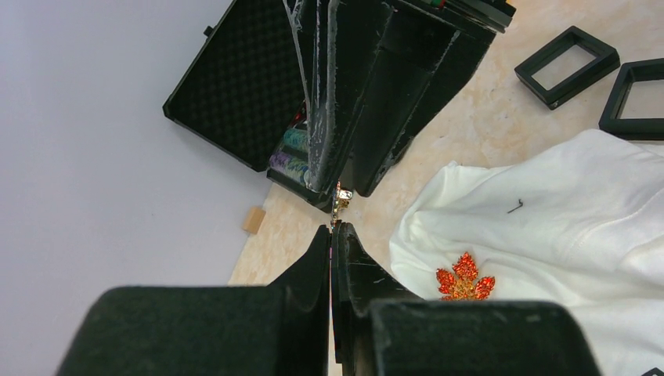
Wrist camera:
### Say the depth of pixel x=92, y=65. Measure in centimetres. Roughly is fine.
53

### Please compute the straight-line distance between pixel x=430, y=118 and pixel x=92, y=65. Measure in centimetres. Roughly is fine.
60

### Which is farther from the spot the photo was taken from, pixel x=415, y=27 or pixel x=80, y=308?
pixel x=80, y=308

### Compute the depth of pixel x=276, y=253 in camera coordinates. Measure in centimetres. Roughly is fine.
60

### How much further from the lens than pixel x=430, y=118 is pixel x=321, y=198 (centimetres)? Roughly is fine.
35

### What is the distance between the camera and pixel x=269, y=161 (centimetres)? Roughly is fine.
65

